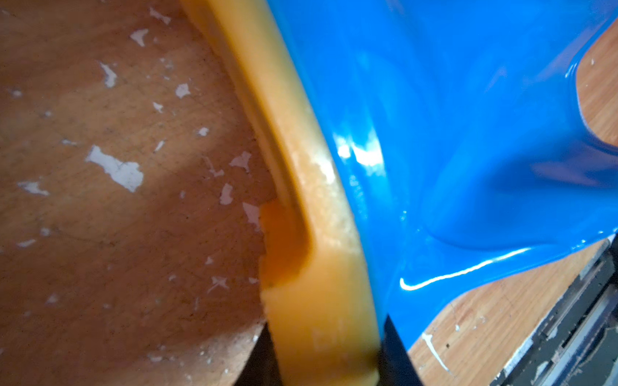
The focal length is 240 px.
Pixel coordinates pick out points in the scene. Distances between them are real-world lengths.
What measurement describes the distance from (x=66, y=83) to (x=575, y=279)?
355mm

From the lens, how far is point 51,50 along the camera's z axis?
0.091 metres

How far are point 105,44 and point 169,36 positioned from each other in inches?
0.85

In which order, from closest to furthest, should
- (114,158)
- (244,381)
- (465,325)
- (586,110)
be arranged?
1. (244,381)
2. (114,158)
3. (465,325)
4. (586,110)

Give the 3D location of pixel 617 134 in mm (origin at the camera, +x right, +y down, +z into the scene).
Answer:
(289, -51, 203)

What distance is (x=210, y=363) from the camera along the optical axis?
0.116 meters

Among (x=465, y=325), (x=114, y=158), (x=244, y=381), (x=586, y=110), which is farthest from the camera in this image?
(x=586, y=110)

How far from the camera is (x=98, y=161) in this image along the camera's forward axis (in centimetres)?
9.8

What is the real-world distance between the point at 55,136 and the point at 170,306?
0.238 ft

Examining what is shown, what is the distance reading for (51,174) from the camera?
0.094m

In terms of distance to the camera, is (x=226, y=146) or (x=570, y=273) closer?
(x=226, y=146)

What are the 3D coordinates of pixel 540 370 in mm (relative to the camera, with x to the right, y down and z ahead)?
(190, 136, 195)

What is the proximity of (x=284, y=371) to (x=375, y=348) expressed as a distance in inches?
1.05

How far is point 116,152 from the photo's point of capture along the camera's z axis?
0.099m

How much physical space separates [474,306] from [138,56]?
0.225 m

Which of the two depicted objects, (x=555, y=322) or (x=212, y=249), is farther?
(x=555, y=322)

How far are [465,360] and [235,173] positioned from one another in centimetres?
18.7

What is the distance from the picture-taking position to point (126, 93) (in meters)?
0.098

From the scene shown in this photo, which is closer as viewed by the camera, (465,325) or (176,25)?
(176,25)

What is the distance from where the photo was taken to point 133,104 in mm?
99

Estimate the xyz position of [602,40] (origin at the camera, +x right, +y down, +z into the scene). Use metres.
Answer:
(0.253, -0.124, 0.183)

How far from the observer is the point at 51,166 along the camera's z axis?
0.094m

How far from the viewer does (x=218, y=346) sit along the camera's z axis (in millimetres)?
116
